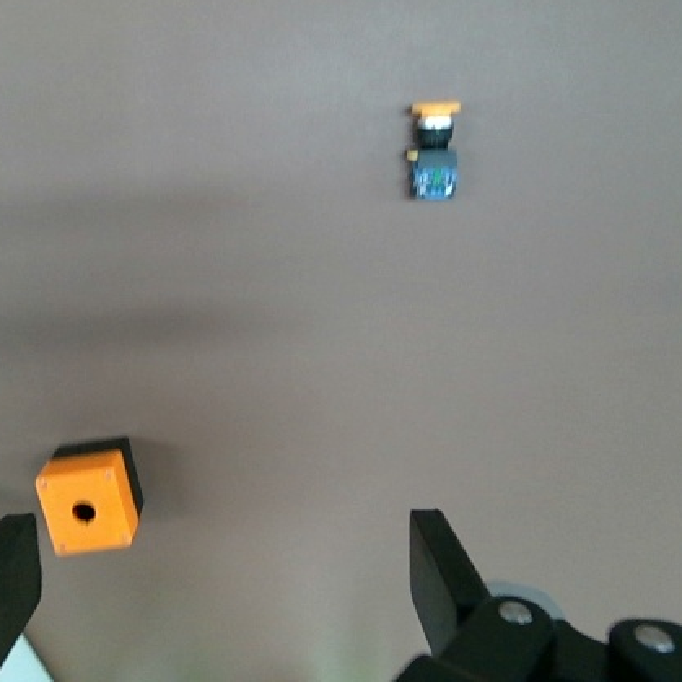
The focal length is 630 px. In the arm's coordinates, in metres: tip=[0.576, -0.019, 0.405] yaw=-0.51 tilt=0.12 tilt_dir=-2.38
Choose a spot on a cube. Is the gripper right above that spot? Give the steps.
Cube: at (90, 500)
Spot straight below the gripper: (266, 253)
Gap right in the image ~ -0.158 m
Gap up in the image ~ -0.210 m
Image right, in the arm's axes = (cos(yaw), sin(yaw)) = (cos(-0.51), sin(-0.51)) = (0.873, -0.488)
Image up, in the arm's axes = (-sin(yaw), cos(yaw)) = (0.488, 0.873)
Move = gap right * image right + gap up * image up = -0.158 * (0.873, -0.488) + (-0.210) * (0.488, 0.873) = (-0.240, -0.106) m
Goal = tip + move = (0.576, -0.019) + (-0.240, -0.106) = (0.336, -0.125) m
Distance to move = sqrt((-0.240)**2 + (-0.106)**2) = 0.262 m
Lined up (within 0.02 m)? 0.262 >= 0.02, so no
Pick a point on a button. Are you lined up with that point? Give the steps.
Button: at (433, 152)
Spot straight below the gripper: (266, 253)
Gap right in the image ~ 0.140 m
Gap up in the image ~ 0.088 m
Image right, in the arm's axes = (cos(yaw), sin(yaw)) = (cos(-0.51), sin(-0.51)) = (0.873, -0.488)
Image up, in the arm's axes = (-sin(yaw), cos(yaw)) = (0.488, 0.873)
Move = gap right * image right + gap up * image up = 0.140 * (0.873, -0.488) + 0.088 * (0.488, 0.873) = (0.165, 0.009) m
Goal = tip + move = (0.576, -0.019) + (0.165, 0.009) = (0.741, -0.010) m
Distance to move = sqrt(0.165**2 + 0.009**2) = 0.165 m
Lined up (within 0.02 m)? 0.165 >= 0.02, so no
